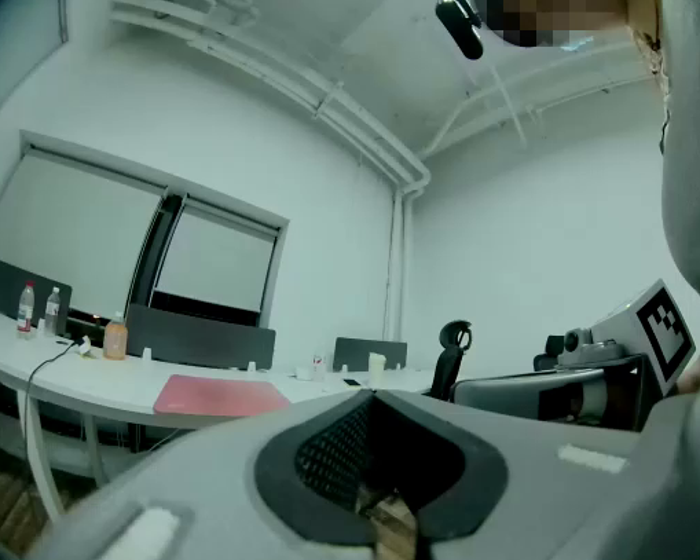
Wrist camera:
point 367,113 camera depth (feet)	5
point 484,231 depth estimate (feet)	6
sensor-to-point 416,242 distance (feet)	7
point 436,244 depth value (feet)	7
